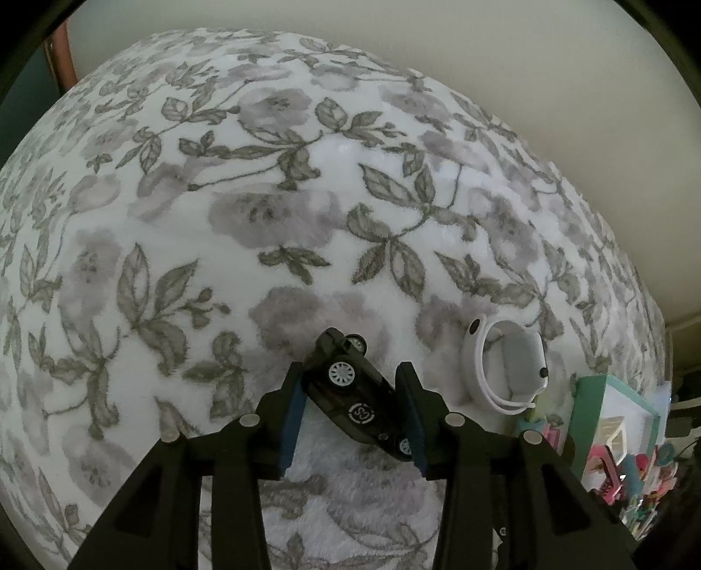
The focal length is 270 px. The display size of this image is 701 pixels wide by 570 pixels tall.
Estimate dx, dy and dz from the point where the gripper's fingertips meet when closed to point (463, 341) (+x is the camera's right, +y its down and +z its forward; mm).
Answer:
(66, -12, 13)

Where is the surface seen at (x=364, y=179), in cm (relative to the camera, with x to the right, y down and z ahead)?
(1.0, -7.9, 16.1)

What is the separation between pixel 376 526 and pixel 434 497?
3.6cm

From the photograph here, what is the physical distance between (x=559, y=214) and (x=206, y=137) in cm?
33.2

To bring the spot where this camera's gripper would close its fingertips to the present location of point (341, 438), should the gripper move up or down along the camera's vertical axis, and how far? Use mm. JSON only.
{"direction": "down", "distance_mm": 31}

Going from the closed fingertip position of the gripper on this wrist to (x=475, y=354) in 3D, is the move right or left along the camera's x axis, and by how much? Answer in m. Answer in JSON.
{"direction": "right", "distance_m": 0.066}

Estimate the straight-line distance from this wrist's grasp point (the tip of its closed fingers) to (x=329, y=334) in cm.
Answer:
2.8

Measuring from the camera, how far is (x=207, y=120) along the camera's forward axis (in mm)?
156

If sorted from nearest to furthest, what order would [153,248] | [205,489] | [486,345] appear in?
[205,489], [153,248], [486,345]

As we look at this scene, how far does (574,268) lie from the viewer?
17.9cm

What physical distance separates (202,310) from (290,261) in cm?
5.2

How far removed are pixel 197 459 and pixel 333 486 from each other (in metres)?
0.08

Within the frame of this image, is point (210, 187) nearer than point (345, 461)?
No

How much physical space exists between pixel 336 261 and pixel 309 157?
0.08 meters

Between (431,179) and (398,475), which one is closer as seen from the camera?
(398,475)

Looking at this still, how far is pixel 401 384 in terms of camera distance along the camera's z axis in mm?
102

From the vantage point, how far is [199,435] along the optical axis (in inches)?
4.10

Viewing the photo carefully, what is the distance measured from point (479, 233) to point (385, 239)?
0.07m

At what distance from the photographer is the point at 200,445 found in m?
0.07

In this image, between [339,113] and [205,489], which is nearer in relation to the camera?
[205,489]

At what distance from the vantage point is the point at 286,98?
6.92 inches

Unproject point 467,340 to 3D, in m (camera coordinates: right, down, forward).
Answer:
(0.066, 0.022, 0.139)

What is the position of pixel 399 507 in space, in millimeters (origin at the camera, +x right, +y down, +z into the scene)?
(27, 110, 112)

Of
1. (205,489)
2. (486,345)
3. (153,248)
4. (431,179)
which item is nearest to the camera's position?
(205,489)

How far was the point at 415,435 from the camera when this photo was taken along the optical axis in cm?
7.9

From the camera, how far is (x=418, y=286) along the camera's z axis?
0.15 m

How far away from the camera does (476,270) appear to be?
15.8 centimetres
